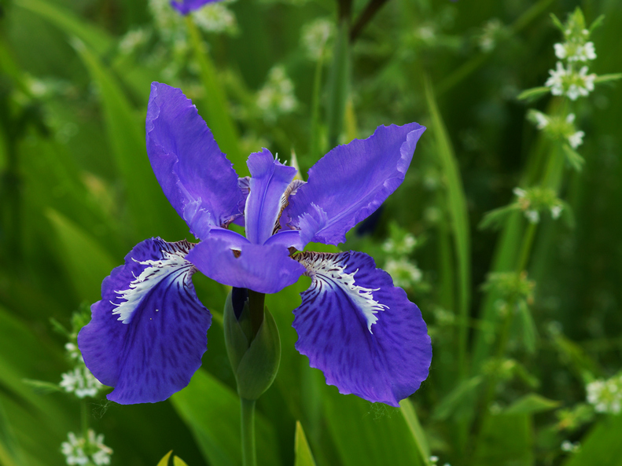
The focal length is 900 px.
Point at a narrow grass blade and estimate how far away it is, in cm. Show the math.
Location: (457, 221)
Opposite edges: (426, 75), (464, 377)
Apparent span = √((464 - 426)² + (377 - 75)²) = 304 px
Real span ≈ 10.9 cm
Depth = focal length × real span / apparent span = 900 × 10.9 / 304 = 32.3 cm
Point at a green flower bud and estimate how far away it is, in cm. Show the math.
Location: (250, 346)
Opposite edges: (238, 288), (260, 394)
Apparent span = √((260 - 238)² + (394 - 288)²) = 108 px
Real span ≈ 2.5 cm
Depth = focal length × real span / apparent span = 900 × 2.5 / 108 = 20.8 cm
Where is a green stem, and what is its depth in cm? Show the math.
Location: (339, 83)
Opposite edges: (331, 148), (345, 17)
Apparent span = √((345 - 331)² + (148 - 17)²) = 132 px
Real span ≈ 4.5 cm
Depth = focal length × real span / apparent span = 900 × 4.5 / 132 = 30.7 cm
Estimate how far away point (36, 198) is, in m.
0.425
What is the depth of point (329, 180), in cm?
21.7
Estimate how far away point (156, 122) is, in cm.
20.3
